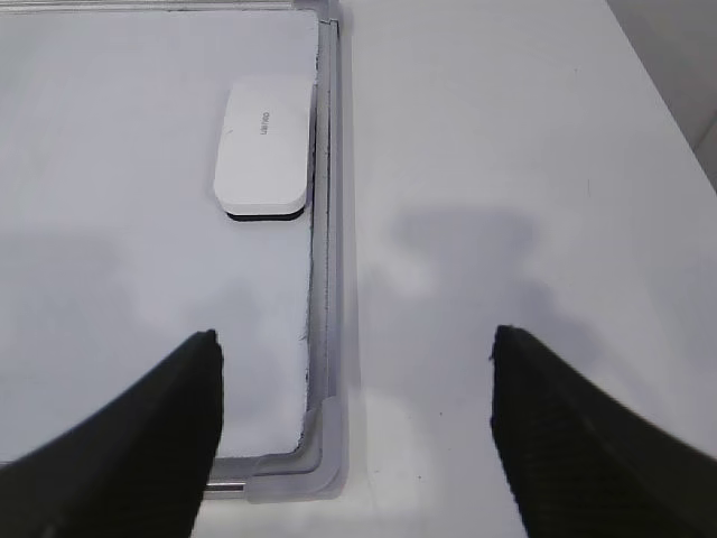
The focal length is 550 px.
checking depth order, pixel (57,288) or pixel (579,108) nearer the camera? pixel (57,288)
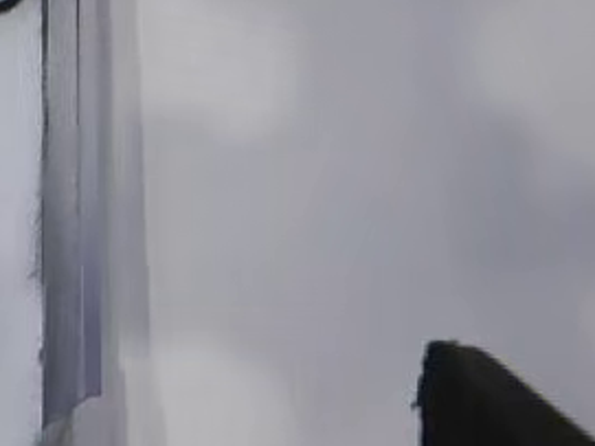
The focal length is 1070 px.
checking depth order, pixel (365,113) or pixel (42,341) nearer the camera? pixel (42,341)
